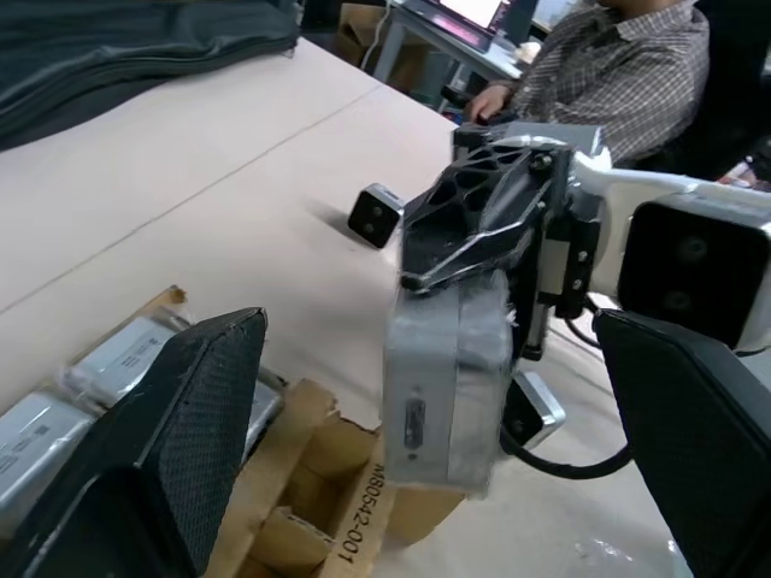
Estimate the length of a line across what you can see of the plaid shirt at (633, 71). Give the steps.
Physical size ≈ 36.3 cm
Edges: (550, 33), (698, 101)
Apparent size = √((698 − 550)² + (101 − 33)²) = 163 px
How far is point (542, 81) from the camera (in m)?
1.102
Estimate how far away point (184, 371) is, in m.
0.069
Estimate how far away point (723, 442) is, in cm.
6.3
